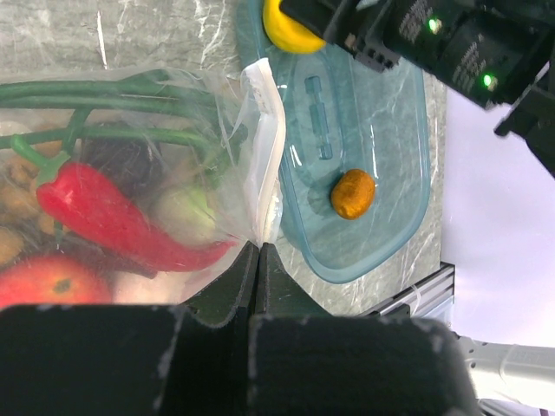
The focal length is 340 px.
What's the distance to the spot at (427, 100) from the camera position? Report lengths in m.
approximately 0.60 m

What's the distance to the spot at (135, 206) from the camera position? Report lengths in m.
approximately 0.29 m

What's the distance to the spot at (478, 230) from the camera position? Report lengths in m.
approximately 0.69 m

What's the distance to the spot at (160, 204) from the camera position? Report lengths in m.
approximately 0.30 m

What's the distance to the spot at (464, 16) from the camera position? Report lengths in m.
approximately 0.24 m

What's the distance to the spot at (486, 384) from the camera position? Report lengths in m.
approximately 0.40 m

